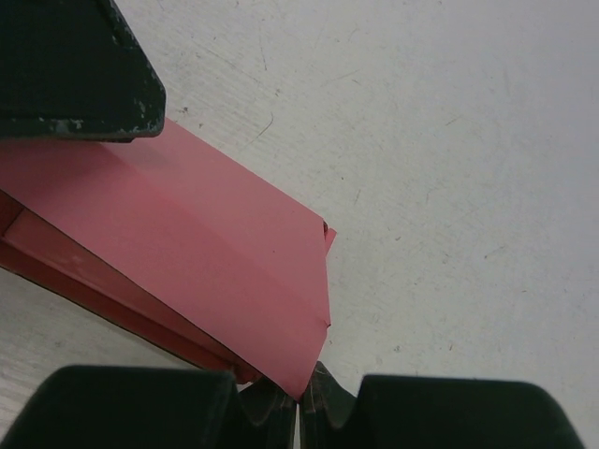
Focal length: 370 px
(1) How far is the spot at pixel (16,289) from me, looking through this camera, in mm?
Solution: ~147 millimetres
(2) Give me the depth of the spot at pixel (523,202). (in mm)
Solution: ~272 millimetres
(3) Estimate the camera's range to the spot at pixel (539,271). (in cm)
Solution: ~25.8 centimetres
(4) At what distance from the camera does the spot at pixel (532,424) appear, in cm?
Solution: ~3.2 centimetres
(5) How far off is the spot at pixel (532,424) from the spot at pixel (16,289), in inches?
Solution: ~7.0 inches
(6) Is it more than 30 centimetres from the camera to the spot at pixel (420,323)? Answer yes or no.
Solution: No
